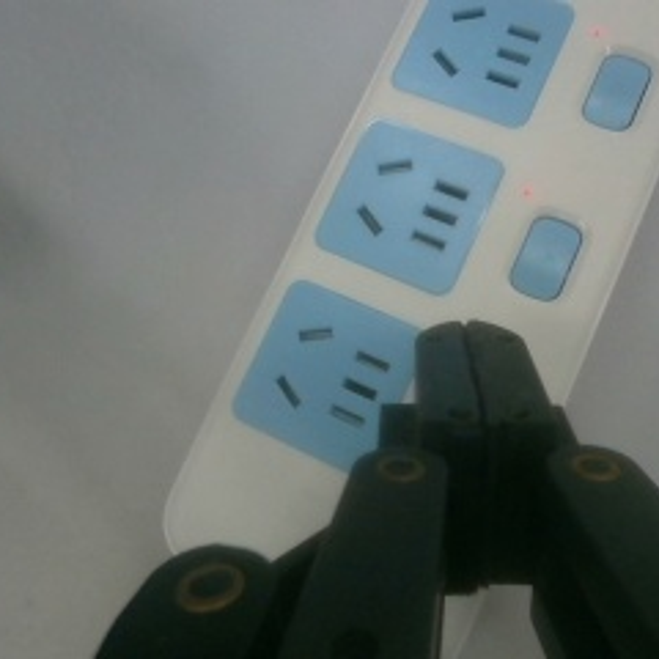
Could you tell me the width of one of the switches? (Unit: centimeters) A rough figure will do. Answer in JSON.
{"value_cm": 1}
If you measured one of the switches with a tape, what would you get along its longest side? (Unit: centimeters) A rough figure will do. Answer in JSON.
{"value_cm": 2}
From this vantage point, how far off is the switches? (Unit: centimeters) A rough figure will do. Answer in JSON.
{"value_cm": 13}
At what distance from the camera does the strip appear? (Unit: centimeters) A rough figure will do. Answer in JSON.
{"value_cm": 13}
